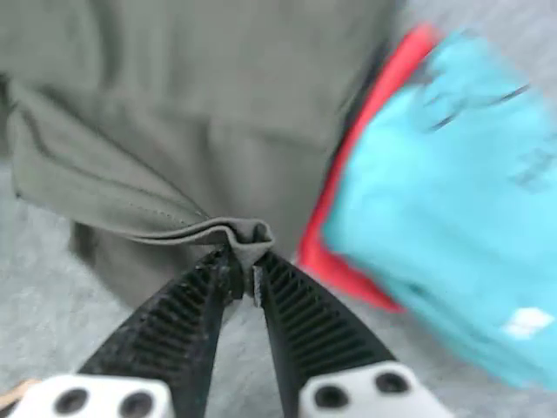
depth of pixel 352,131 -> It's roughly 9 inches from the lens.
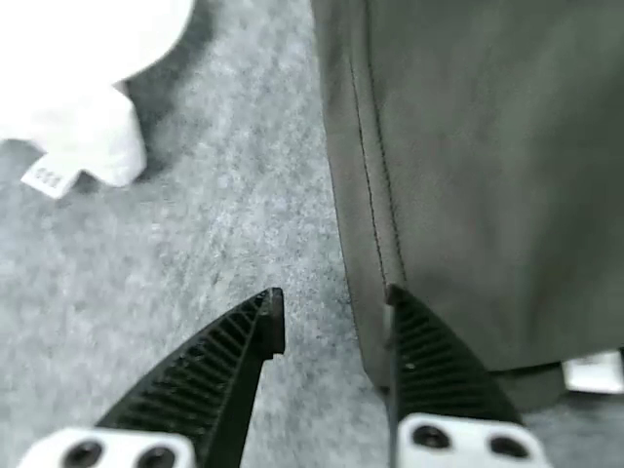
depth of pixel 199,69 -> It's roughly 6 inches from the lens.
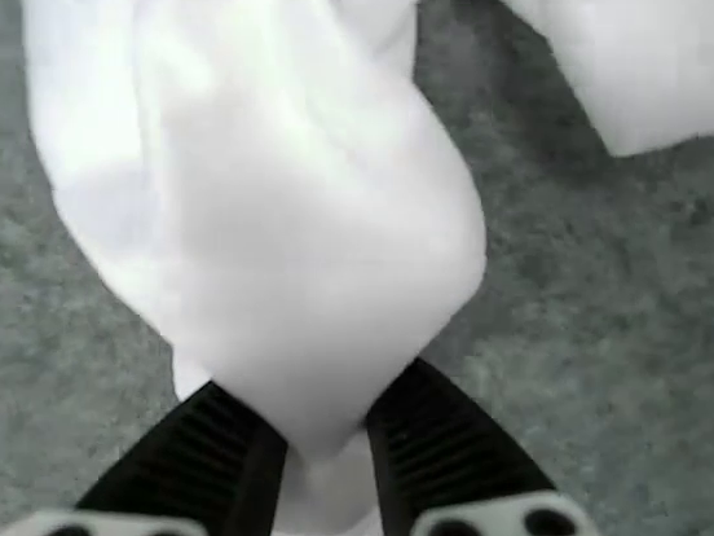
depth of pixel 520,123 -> It's roughly 5 inches from the lens.
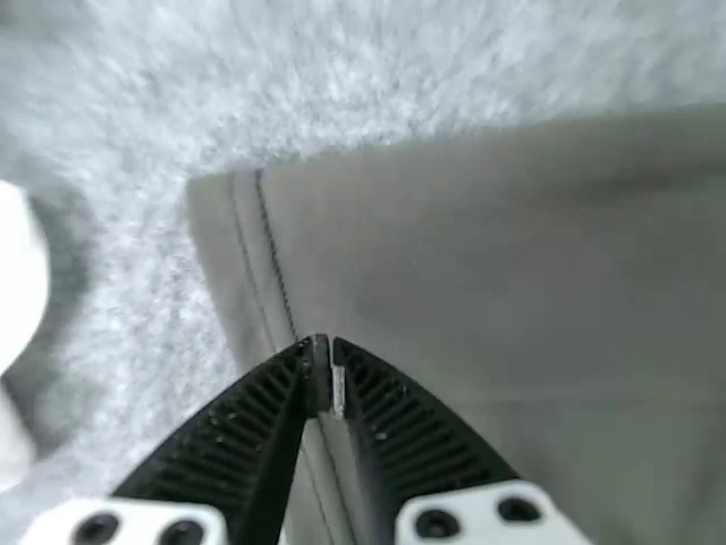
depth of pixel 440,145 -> It's roughly 5 inches from the lens.
